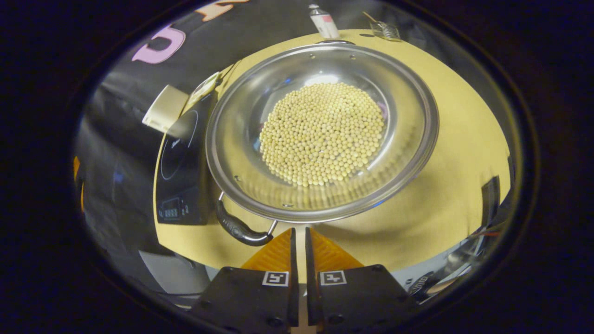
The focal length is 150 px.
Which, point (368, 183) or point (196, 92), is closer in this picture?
point (368, 183)

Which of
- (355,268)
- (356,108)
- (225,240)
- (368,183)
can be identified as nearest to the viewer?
(355,268)

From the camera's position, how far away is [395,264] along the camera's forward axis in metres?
0.127

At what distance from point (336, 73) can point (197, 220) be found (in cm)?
37.4

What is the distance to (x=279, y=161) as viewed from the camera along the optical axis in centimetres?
22.7

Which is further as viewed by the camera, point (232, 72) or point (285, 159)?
point (232, 72)

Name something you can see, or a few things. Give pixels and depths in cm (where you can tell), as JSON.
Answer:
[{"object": "black induction cooktop", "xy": [178, 157], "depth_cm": 26.2}, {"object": "shiny steel pot", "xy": [408, 153]}, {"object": "wooden table", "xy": [455, 139]}]

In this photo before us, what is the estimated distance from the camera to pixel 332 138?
20.5cm

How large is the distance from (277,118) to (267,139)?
1.74 inches

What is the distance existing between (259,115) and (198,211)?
221mm

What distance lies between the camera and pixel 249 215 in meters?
0.221

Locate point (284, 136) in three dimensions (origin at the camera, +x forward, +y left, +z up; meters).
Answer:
(0.226, 0.022, 0.062)

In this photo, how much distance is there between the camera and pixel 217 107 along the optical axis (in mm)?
210

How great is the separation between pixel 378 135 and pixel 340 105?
0.264 ft

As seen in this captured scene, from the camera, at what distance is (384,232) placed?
14.8cm

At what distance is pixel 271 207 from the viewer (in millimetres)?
153

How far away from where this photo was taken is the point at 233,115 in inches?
8.86

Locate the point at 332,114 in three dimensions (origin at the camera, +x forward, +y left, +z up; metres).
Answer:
(0.210, -0.053, 0.099)
